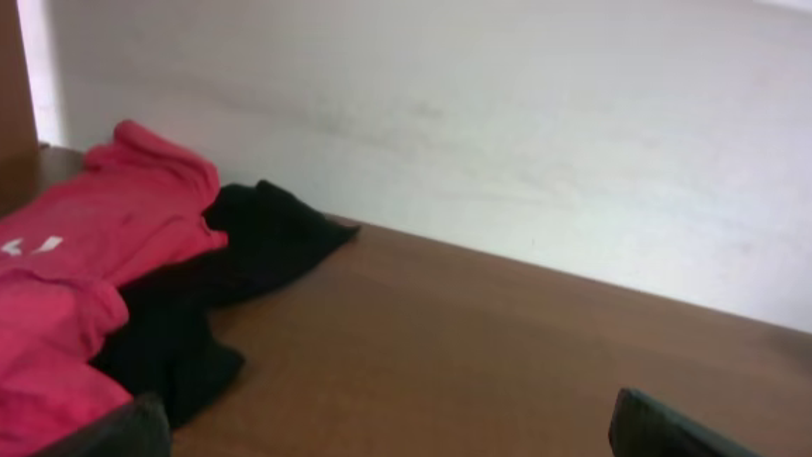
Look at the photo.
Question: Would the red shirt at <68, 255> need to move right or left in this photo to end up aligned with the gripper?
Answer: right

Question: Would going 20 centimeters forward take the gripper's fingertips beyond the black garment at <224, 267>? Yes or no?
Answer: No.

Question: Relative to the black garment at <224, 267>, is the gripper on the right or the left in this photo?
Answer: right

